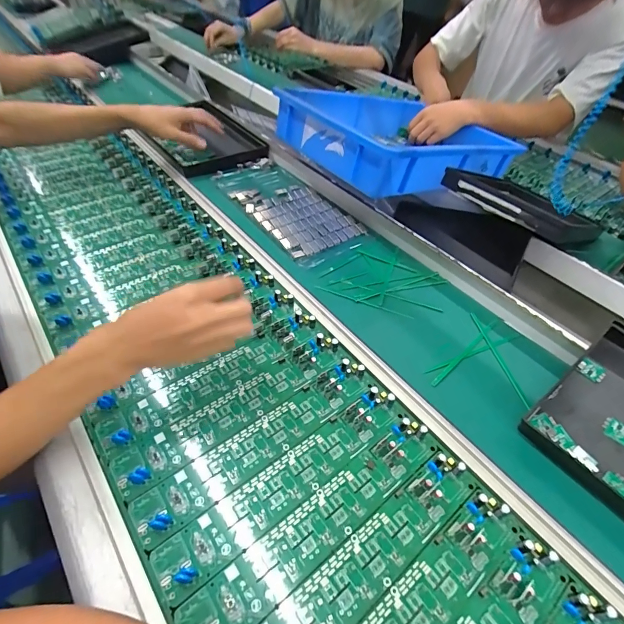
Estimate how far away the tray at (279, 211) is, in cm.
66.1
